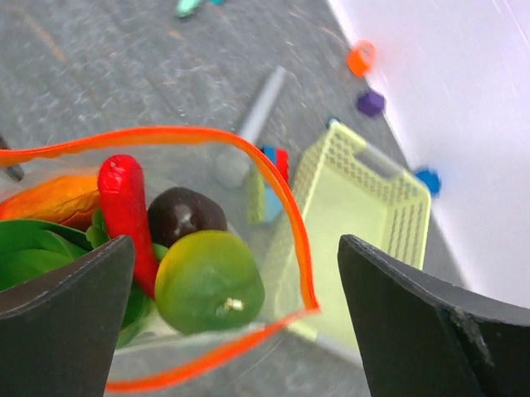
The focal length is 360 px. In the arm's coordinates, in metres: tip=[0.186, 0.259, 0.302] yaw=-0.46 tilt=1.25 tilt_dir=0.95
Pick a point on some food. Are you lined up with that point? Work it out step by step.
Food: pixel (211, 293)
Going straight down, the gripper lands at: (175, 266)
Gap right in the picture ~ 0.021 m
Gap up in the picture ~ -0.016 m
Picture right, in the arm's axes = (cos(yaw), sin(yaw)) = (cos(-0.46), sin(-0.46)) = (0.896, -0.444)
Picture up, in the arm's axes = (-sin(yaw), cos(yaw)) = (0.444, 0.896)
Move = gap right * picture right + gap up * picture up = 0.021 * (0.896, -0.444) + (-0.016) * (0.444, 0.896) = (0.012, -0.024) m
Target = tip + move = (0.186, 0.259) + (0.012, -0.024) = (0.198, 0.235) m
Length of the move = sqrt(0.012**2 + (-0.024)**2) = 0.027 m
Lined up (within 0.02 m)? 0.027 >= 0.02, so no
